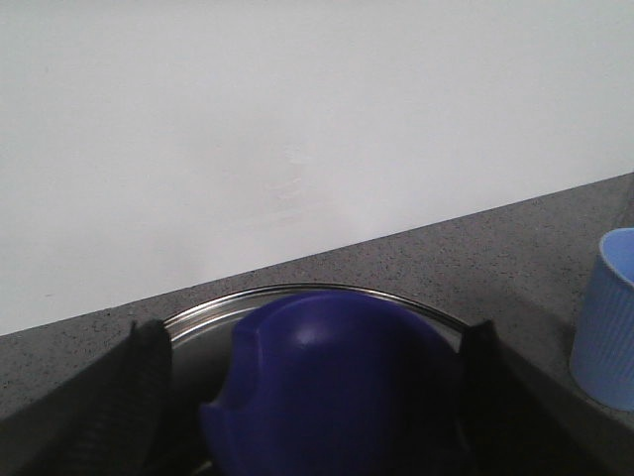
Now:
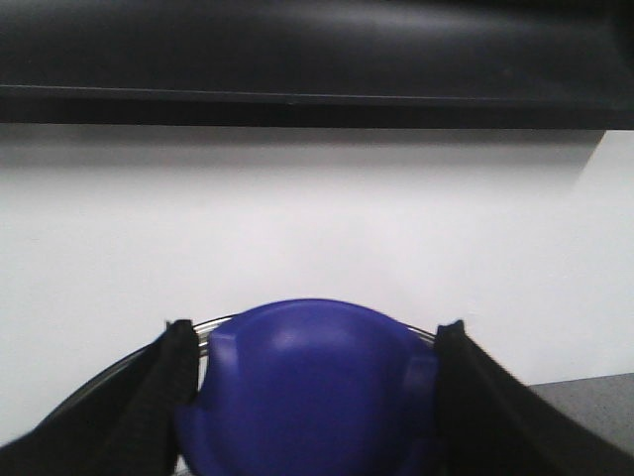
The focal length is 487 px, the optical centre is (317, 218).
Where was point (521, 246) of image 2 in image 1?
[345, 61]
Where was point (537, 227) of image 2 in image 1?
[362, 33]
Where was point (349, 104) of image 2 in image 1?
out of view
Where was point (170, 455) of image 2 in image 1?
on the gripper
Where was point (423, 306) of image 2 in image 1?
[228, 152]
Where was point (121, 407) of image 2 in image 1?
on the gripper
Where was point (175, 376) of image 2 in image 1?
on the gripper
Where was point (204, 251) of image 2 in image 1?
out of view
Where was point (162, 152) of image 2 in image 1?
out of view
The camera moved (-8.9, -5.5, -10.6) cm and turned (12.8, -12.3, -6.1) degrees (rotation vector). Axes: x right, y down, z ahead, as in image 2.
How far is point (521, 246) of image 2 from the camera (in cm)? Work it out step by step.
Match in image 1: (345, 61)
Lens distortion: small
With the camera's turn undone = (345, 61) rotated by (-12.8, 12.3, 6.1) degrees = (460, 181)
Shift in y = 181 - 246 = -65 px
Pixels from centre = 181 - 218 = -37 px
Depth = (focal length · move down - pixels from centre · move ahead) / shift = (487 · (-5.5) - (-37) · (-10.6)) / (-65) = (-2678.5 - 392.2) / (-65) = -3070.7 / (-65) = 47.2 cm
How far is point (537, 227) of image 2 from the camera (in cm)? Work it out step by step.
Match in image 1: (362, 33)
Lens distortion: small
With the camera's turn undone = (362, 33) rotated by (-12.8, 12.3, 6.1) degrees = (480, 155)
Shift in y = 155 - 227 = -72 px
Pixels from centre = 155 - 218 = -63 px
Depth = (focal length · move down - pixels from centre · move ahead) / shift = (487 · (-5.5) - (-63) · (-10.6)) / (-72) = (-2678.5 - 667.8) / (-72) = -3346.3 / (-72) = 46.5 cm
